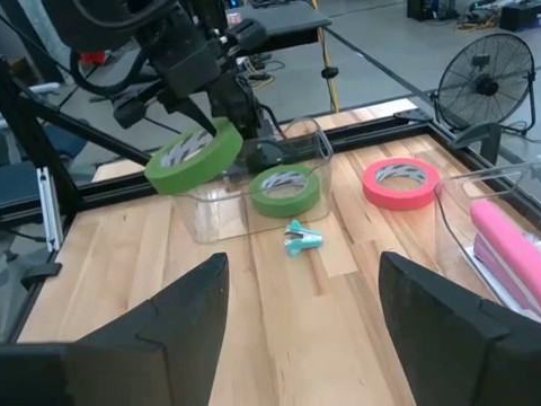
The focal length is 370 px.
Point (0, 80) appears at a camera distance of 0.567 m.
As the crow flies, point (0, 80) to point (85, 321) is 0.398 m.
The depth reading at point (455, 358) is 0.068 m.
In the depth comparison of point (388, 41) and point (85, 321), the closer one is point (85, 321).
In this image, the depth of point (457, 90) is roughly 2.189 m.
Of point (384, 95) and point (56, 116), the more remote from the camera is point (384, 95).
